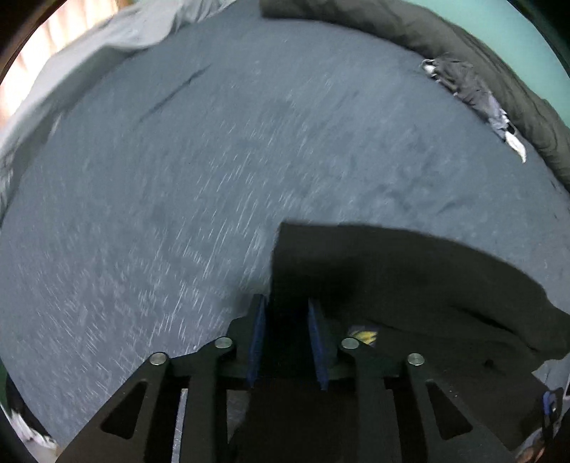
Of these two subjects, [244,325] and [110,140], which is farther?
[110,140]

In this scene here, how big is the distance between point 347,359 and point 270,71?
0.40m

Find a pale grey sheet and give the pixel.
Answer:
(106, 38)

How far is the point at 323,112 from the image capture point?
25.3 centimetres

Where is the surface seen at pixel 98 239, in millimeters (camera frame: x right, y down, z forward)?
(-189, -6, 164)

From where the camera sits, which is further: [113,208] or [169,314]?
[113,208]

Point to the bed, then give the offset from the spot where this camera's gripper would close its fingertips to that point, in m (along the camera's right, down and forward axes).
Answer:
(213, 177), offset (-0.070, -0.101, 0.070)

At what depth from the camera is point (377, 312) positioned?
0.540 feet

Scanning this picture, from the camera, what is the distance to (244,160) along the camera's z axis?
21.1cm

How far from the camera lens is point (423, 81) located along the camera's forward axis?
1.147ft

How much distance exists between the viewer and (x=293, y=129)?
23.6 centimetres

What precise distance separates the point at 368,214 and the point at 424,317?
111 mm

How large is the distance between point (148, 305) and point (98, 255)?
0.08 m

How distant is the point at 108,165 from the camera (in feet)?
0.64

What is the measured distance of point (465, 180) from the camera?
9.50 inches

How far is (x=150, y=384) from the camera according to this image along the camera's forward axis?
52 millimetres

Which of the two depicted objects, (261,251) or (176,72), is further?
(176,72)

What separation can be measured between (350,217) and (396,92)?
32.1cm

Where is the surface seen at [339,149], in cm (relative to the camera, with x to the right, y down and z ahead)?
(6.1, -10.9, 22.9)
